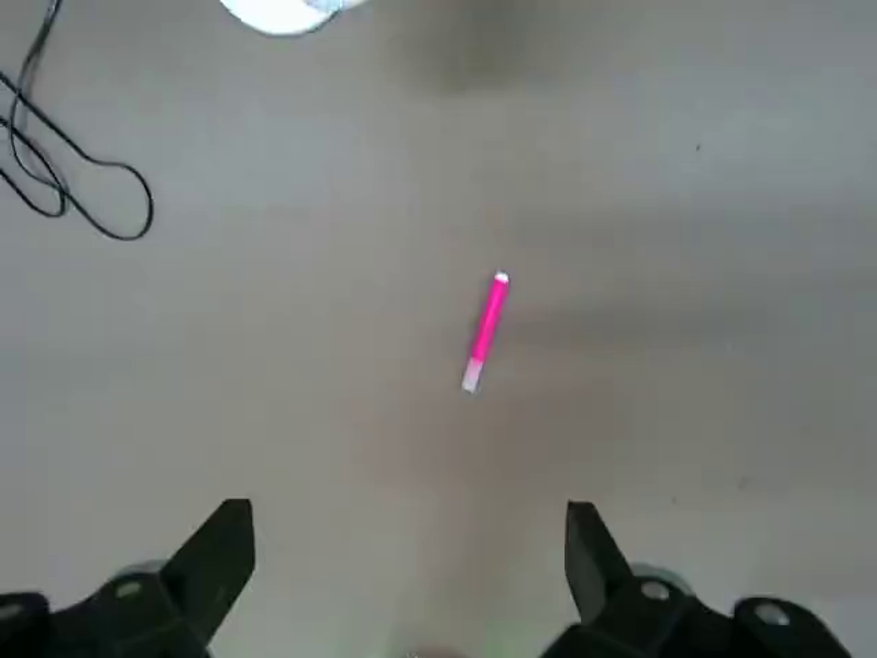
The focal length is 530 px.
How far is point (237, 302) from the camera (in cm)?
56.9
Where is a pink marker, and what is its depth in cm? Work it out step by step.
Location: (485, 333)
Edges: (466, 391), (504, 272)
Span in the image = √((504 − 466)² + (391 − 272)²) = 125 px
Actual span ≈ 13.7 cm
Distance = focal length × actual span / span in the image = 530 × 13.7 / 125 = 58.1 cm
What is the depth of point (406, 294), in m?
0.57
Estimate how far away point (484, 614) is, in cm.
67.8
